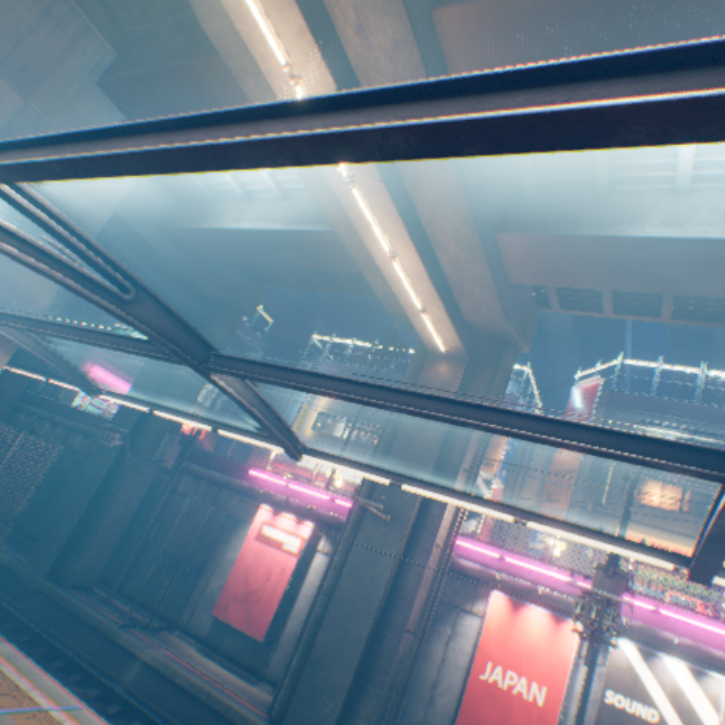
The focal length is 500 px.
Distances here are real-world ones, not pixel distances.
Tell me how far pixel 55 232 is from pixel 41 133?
10.1 metres

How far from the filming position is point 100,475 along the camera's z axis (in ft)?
71.3

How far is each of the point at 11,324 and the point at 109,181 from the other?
239 inches

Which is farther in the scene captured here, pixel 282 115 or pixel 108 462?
pixel 108 462

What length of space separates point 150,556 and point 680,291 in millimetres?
22310

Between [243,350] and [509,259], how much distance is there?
4090cm

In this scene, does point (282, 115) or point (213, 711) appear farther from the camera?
point (213, 711)

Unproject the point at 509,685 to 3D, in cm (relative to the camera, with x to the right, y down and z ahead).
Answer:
(417, 915, 1311)

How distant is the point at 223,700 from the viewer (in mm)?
14331

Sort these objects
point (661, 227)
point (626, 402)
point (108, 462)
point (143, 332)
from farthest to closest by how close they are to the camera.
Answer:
1. point (626, 402)
2. point (108, 462)
3. point (661, 227)
4. point (143, 332)

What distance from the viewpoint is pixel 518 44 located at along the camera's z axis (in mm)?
8976

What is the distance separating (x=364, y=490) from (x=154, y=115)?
41.5 ft

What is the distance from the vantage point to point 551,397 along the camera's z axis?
60857 millimetres

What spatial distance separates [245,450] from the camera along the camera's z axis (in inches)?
2138

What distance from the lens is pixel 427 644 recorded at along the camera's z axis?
49.8 ft

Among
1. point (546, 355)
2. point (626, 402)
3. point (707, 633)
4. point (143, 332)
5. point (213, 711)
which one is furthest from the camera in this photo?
point (546, 355)

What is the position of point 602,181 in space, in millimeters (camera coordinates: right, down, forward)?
(5833, -4320, 11980)

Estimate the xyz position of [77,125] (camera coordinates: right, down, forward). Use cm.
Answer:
(-757, -627, 1453)

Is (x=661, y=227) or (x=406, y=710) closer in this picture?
(x=661, y=227)

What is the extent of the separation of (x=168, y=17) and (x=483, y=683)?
19.8 metres

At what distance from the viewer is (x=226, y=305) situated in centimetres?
2480

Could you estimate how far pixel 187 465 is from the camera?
2339 centimetres

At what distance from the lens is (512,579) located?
48.9 feet
